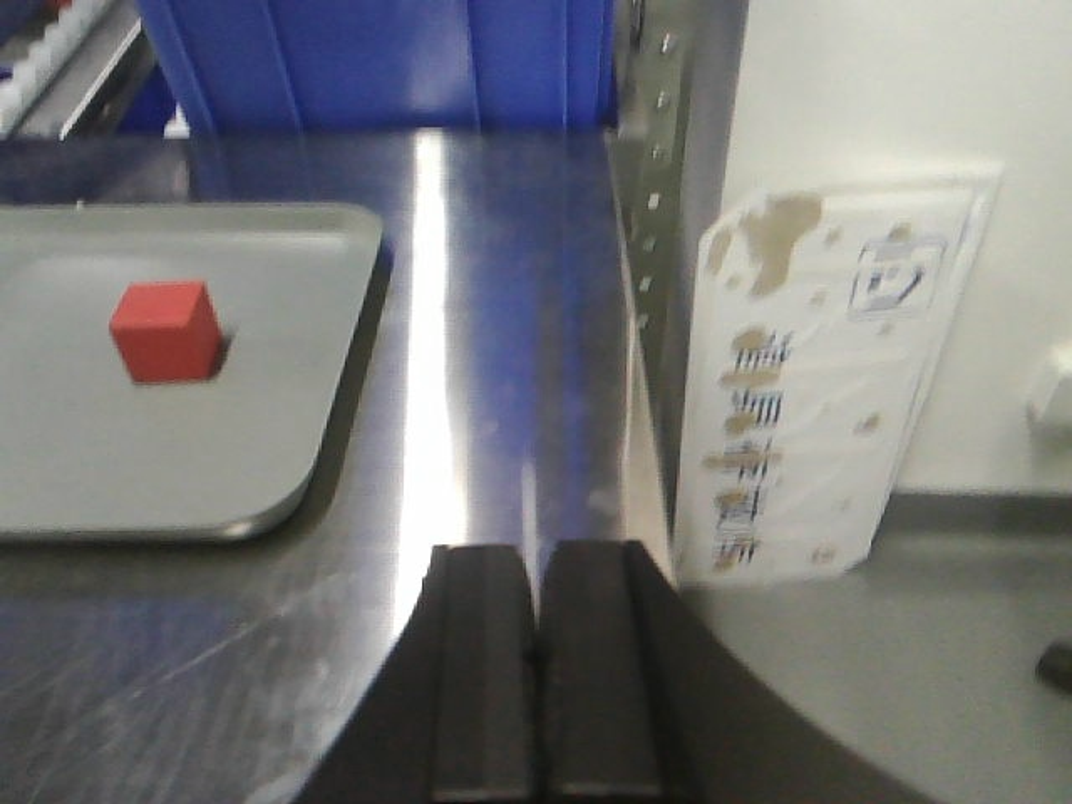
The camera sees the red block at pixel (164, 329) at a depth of 14.5 inches.
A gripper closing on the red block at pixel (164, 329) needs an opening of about 1.9 inches.
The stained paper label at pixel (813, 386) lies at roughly 37.7 inches from the camera.
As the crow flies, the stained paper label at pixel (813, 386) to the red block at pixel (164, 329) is 30.0 inches.
